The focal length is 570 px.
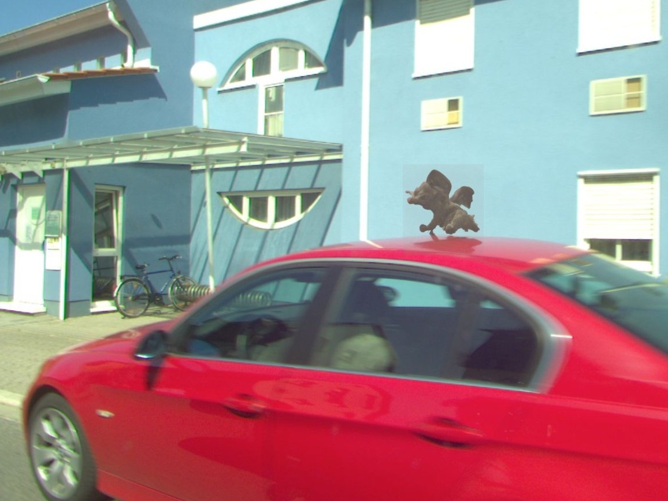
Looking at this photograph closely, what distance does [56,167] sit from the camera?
417 inches

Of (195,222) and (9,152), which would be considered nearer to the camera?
(9,152)

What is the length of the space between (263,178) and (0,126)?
5.15 metres

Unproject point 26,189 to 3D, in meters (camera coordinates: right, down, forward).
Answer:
(-5.69, -1.12, 11.65)

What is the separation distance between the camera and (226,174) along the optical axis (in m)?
11.7

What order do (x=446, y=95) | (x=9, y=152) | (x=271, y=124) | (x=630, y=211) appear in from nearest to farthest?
(x=630, y=211) < (x=446, y=95) < (x=9, y=152) < (x=271, y=124)

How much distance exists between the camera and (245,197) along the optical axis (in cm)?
1153

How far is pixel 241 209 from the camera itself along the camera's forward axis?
12073 millimetres

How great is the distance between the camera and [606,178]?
6.69 metres

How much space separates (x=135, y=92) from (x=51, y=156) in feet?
6.55

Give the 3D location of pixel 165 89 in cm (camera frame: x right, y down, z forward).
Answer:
(-329, -308, 1179)

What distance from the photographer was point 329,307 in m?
4.02

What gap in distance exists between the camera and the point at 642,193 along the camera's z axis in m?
6.48

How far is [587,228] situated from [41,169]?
9233 millimetres

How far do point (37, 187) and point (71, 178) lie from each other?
4.49 feet

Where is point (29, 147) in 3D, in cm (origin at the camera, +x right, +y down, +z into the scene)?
(-449, -150, 923)

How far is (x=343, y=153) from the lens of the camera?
9.85m

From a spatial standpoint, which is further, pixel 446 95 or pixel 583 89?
pixel 446 95

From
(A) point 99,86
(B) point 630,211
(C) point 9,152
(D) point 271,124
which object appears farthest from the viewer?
(D) point 271,124

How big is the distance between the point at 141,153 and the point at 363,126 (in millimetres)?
3370

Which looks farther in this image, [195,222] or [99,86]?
[195,222]

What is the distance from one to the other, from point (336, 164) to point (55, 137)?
4.92 meters

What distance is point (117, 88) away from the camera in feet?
36.1
